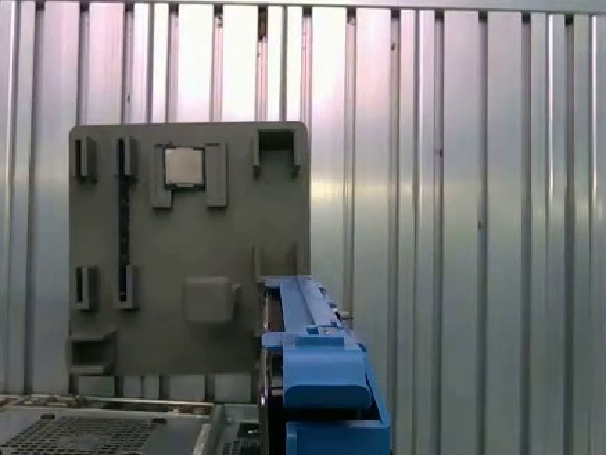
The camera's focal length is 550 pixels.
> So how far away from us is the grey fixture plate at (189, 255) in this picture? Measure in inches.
It's 18.6 inches away.
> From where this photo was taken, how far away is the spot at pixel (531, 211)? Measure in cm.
Estimated at 50.6 centimetres.
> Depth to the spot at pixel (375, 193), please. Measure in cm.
The depth is 49.8 centimetres.
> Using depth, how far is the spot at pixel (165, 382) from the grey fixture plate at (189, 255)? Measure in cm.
The distance is about 11.3 centimetres.
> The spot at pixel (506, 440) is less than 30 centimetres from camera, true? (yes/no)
No.
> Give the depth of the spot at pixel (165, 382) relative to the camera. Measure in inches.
It's 18.5 inches away.
